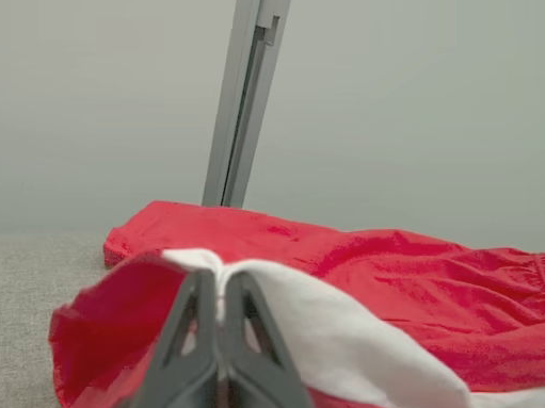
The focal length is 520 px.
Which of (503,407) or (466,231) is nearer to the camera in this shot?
(503,407)

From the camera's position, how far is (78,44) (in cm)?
56.6

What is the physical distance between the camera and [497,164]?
91.2cm

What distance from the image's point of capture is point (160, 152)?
659 mm

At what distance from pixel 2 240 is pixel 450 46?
65.7cm

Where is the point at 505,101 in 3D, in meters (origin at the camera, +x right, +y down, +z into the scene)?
(0.364, -0.158, 0.856)

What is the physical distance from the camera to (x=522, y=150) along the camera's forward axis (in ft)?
3.02

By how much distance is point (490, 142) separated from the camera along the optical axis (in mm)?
883

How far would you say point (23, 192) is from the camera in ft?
1.99

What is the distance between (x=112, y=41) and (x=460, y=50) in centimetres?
48.7

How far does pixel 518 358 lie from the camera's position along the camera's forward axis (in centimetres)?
20.7

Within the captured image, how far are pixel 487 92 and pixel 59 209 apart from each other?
25.55 inches

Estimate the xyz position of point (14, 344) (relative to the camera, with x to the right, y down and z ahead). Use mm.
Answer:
(-126, 69, 241)

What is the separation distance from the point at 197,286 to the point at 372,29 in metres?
0.68

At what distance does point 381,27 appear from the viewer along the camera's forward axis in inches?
28.19

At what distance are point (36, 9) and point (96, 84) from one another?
97 mm

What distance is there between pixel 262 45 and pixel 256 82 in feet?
0.15

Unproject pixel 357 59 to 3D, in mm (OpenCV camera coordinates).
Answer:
(114, -192, 724)

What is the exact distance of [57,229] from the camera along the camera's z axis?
64.5 centimetres
